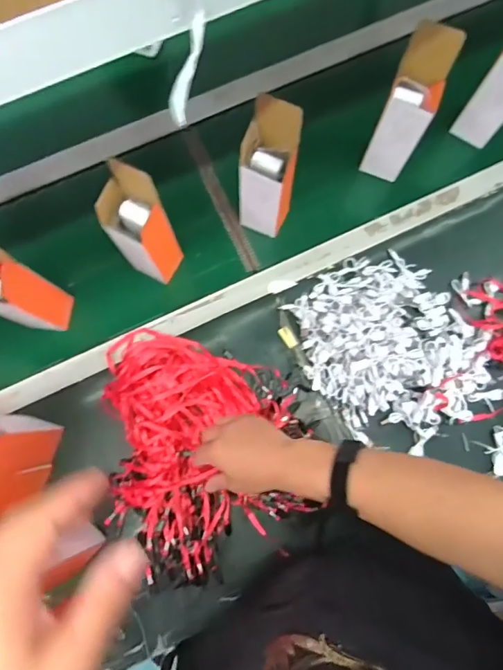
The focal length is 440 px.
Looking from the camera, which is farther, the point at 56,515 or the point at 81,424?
the point at 81,424

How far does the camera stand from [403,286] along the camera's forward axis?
71.3 centimetres

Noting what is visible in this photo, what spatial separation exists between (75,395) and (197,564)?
316 millimetres

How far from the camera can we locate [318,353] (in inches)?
26.91

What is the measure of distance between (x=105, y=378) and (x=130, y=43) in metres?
0.55

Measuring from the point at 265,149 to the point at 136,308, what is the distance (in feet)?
1.24

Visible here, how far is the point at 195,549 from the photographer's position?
0.63 m

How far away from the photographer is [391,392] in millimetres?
658

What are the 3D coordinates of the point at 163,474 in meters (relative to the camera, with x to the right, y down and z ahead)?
(-0.125, 0.198, 0.628)

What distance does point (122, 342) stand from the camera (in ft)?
2.29

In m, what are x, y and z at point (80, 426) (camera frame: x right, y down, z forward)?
(-0.272, 0.146, 0.707)

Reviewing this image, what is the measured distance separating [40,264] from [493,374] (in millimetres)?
732

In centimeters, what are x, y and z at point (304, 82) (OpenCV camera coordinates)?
(8.6, -40.9, 71.8)

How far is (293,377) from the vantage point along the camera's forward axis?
0.70 m

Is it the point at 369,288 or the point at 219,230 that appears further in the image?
the point at 219,230

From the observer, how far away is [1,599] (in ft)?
0.70

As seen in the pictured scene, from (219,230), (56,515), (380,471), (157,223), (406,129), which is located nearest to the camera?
(56,515)

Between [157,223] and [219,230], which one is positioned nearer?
[157,223]

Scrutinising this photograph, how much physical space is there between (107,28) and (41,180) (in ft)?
1.92

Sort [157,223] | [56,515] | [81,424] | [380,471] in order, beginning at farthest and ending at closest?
[81,424] > [157,223] > [380,471] > [56,515]

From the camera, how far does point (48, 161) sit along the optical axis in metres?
0.74

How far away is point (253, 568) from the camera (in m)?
0.64
